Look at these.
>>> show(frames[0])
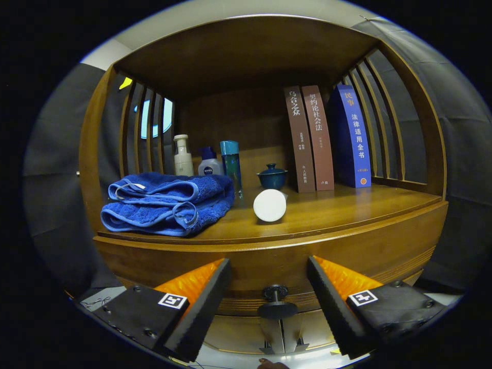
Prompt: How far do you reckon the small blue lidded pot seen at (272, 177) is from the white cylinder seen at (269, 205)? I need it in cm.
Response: 20.4 cm.

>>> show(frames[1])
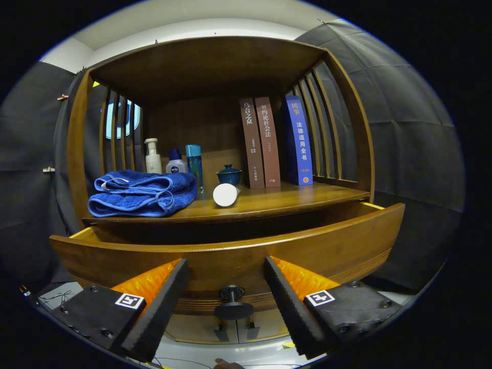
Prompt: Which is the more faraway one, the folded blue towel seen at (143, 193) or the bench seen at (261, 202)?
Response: The bench.

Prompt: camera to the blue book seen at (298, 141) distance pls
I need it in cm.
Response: 39.5 cm.

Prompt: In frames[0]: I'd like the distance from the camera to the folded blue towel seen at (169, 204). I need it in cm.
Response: 17.4 cm.

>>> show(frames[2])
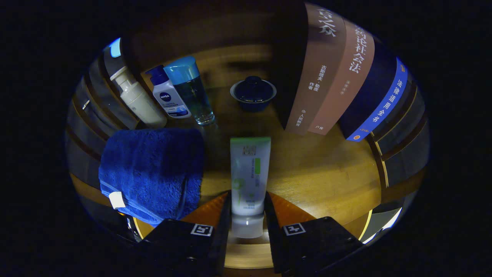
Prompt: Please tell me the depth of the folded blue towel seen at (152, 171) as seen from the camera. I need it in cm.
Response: 11.2 cm.

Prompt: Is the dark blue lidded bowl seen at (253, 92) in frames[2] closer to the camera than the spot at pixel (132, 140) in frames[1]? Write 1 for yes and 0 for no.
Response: 1

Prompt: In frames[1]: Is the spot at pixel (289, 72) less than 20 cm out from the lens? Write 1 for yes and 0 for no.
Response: 0

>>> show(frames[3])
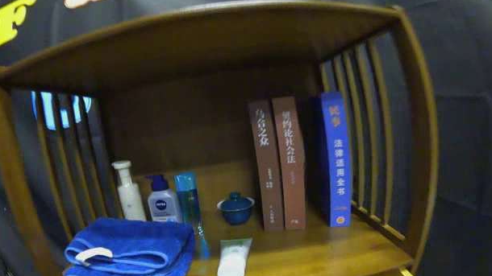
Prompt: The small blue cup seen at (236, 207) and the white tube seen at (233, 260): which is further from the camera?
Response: The small blue cup.

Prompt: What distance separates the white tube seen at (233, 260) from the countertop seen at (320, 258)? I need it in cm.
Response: 13.1 cm.

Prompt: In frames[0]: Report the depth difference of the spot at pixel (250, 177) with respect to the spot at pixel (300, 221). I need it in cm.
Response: 32.9 cm.

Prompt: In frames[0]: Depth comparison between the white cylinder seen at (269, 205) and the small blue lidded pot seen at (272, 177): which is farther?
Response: The small blue lidded pot.

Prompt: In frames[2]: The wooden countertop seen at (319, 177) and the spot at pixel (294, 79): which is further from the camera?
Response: The wooden countertop seen at (319, 177).

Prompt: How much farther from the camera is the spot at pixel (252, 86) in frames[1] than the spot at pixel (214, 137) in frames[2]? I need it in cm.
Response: 27.0 cm.

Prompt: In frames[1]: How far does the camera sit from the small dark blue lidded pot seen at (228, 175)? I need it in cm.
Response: 44.6 cm.

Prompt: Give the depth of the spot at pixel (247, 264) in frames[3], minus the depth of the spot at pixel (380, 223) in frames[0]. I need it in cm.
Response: 22.8 cm.

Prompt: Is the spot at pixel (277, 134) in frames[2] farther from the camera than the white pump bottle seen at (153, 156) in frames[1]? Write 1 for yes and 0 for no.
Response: 0

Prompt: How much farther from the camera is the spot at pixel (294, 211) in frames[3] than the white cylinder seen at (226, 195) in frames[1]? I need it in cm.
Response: 20.6 cm.

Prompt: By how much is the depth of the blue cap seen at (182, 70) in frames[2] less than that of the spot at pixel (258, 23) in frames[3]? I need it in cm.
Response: 19.6 cm.

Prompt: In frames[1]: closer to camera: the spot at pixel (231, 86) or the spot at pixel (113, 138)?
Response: The spot at pixel (113, 138).

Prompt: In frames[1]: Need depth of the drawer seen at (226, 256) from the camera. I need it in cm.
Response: 13.2 cm.

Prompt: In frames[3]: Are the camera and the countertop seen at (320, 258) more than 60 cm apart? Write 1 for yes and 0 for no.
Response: 0

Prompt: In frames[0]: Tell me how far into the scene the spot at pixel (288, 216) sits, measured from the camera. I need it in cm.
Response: 19.3 cm.

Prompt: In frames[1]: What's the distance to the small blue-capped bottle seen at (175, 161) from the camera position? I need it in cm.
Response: 43.6 cm.

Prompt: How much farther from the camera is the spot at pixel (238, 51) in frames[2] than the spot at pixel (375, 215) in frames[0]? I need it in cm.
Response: 4.7 cm.

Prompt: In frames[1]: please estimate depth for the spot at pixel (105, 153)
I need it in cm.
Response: 27.8 cm.

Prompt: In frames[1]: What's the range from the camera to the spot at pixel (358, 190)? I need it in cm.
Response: 27.7 cm.

